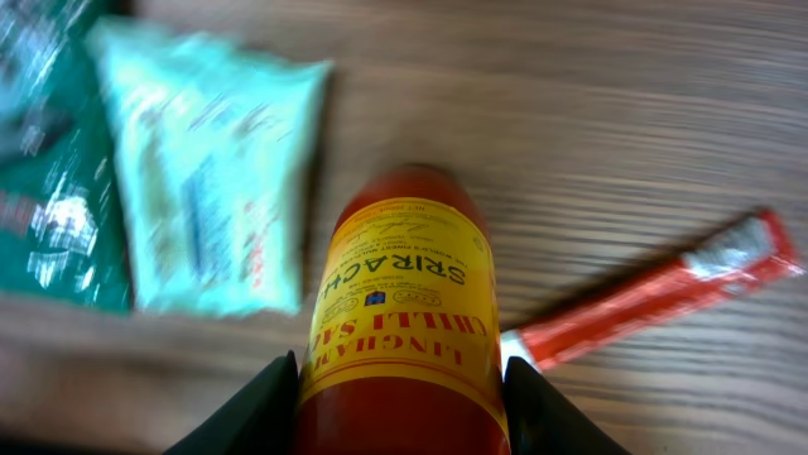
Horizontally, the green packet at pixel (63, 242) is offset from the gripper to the left.
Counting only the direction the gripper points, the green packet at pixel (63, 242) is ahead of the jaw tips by 101 mm.
